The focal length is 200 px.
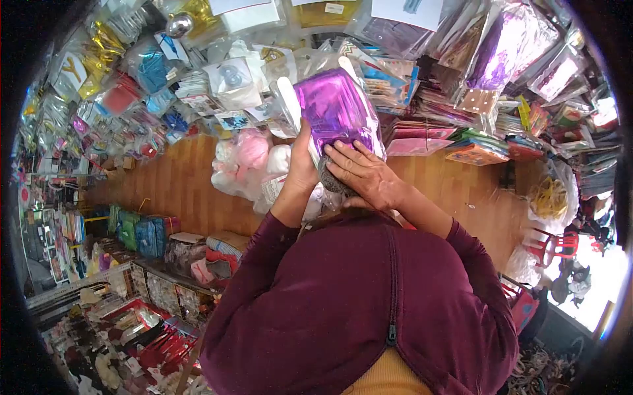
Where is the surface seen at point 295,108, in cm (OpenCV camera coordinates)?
(-3.8, -14.7, 30.0)

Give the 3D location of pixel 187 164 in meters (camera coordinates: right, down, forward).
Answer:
(-1.132, -0.308, 1.446)

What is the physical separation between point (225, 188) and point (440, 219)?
1.189m

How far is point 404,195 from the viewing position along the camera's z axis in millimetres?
341

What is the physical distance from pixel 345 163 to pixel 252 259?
0.235 meters

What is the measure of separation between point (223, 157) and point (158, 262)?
40.71 inches

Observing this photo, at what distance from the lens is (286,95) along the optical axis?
0.942ft

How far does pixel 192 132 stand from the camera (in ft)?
4.012

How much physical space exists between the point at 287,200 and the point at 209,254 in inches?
39.20

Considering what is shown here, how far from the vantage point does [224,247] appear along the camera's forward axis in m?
1.070

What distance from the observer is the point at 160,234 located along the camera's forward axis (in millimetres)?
1195

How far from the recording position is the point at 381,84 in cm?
43.6

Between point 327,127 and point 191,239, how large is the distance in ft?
5.000

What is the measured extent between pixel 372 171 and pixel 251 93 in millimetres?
421

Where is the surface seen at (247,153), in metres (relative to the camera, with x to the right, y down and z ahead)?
(-0.424, -0.279, 1.116)

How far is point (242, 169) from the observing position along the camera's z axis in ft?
3.956

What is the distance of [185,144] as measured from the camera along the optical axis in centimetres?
141.8

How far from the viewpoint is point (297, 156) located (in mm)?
317
